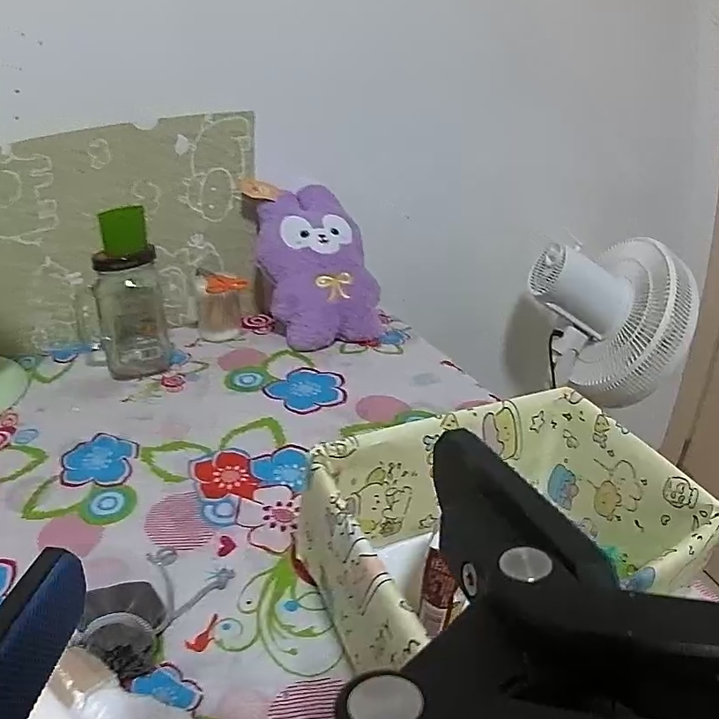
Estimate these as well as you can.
Input: Which way across the photo must the yellow cartoon bin @ column 652, row 518 be dragged so that it reaches the purple plush toy? Answer right or left.
Output: Left.
Input: In the robot's view, is the purple plush toy narrower than 300 millimeters?
Output: Yes.
Input: The purple plush toy is fixed in place. Closer to the camera or farther from it: which way does the yellow cartoon bin @ column 652, row 518 have to go to reach it?
Output: Farther.
Input: For reaching the yellow cartoon bin @ column 652, row 518, does the purple plush toy go up or down in the picture?
Output: Down.
